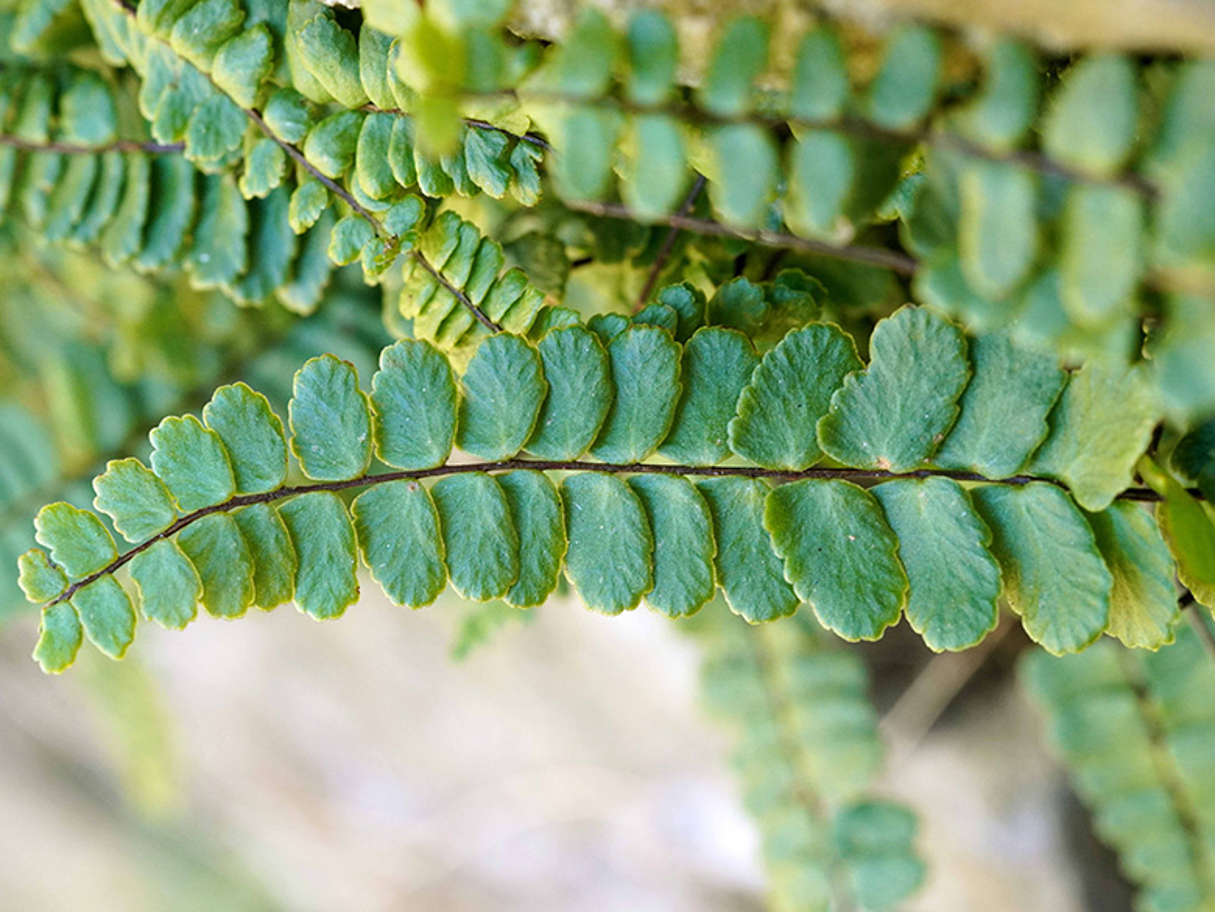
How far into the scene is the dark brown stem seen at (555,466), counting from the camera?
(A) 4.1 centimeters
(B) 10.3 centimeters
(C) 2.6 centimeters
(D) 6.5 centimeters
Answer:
D
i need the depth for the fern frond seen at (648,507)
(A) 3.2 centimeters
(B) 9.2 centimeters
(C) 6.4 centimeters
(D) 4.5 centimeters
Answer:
C
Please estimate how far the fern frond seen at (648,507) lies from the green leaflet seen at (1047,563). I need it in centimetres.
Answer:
1.9 centimeters
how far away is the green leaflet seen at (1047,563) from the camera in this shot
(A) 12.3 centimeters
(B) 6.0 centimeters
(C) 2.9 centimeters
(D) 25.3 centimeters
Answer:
B
